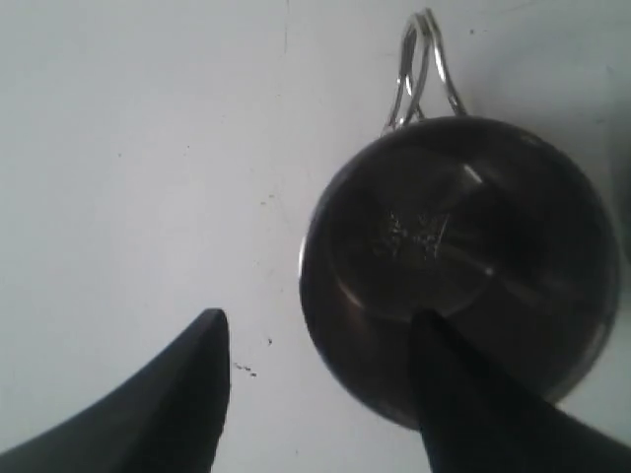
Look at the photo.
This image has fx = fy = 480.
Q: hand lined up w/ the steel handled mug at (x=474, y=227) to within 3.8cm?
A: No.
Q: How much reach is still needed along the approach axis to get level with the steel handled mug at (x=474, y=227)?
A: Around 78mm.
